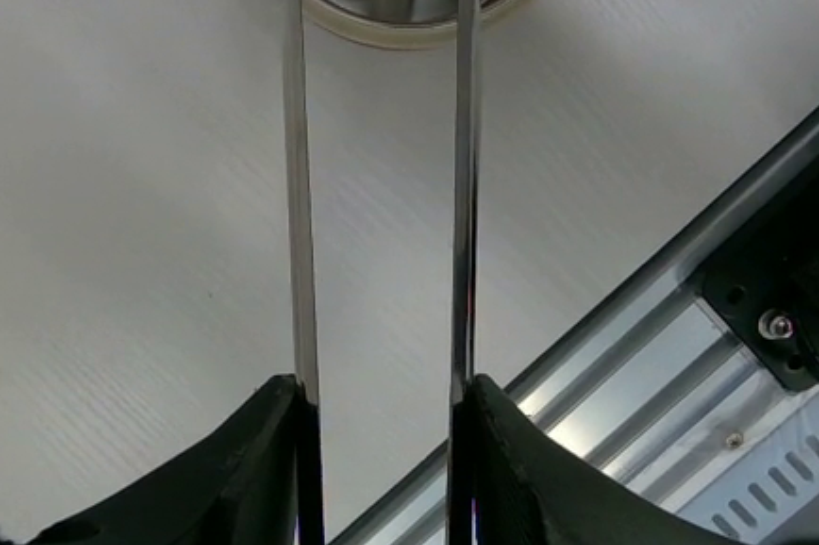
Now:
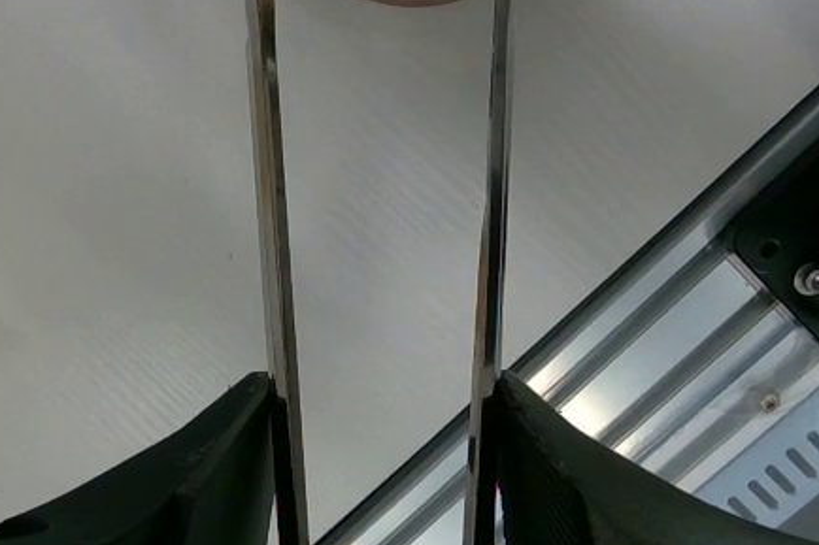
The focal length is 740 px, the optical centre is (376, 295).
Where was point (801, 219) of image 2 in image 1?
[765, 266]
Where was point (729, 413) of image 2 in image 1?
[695, 451]
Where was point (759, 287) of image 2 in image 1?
[725, 330]
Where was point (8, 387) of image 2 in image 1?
out of view
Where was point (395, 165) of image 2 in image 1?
[376, 207]
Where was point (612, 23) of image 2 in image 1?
[589, 74]
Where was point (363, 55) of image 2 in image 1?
[346, 100]
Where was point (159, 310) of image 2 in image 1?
[137, 347]
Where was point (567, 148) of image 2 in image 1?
[543, 193]
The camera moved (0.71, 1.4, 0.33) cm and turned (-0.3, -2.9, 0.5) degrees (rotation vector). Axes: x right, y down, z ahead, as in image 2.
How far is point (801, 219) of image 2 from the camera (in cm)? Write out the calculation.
Match in image 1: (765, 266)
Lens distortion: small
Corrected for the turn = (765, 266) rotated by (0.3, 2.9, -0.5) degrees = (814, 258)
Shift in y = 258 − 219 = 39 px
Pixels from centre = 258 − 295 = -37 px
Depth = (focal length × move down − pixels from centre × move ahead) / shift = (740 × 1.4 − (-37) × 0.33) / 39 = (1036 − (-12.21)) / 39 = 1048.21 / 39 = 26.9 cm
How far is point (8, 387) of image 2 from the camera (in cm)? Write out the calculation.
Match in image 1: out of view, so can't triangulate
Estimated depth ≈ 30.8 cm
